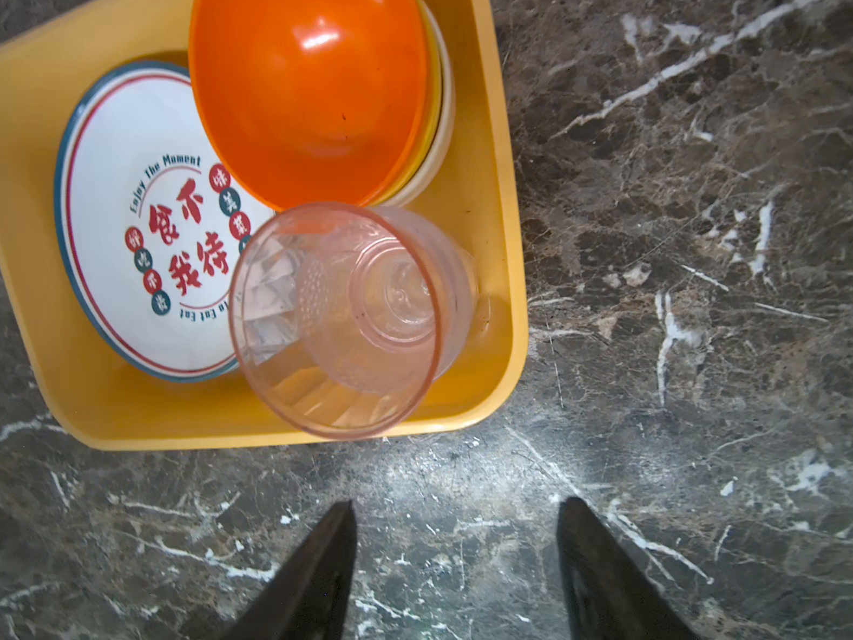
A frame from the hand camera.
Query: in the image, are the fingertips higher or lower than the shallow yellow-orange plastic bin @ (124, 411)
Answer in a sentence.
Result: The fingertips are lower in the image.
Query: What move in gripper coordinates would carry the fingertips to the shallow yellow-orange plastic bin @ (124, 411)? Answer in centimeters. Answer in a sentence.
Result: You'd move 25.5 centimeters left, 10.3 centimeters down and 16.0 centimeters forward.
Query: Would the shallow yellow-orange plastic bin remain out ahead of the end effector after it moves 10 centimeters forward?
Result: Yes.
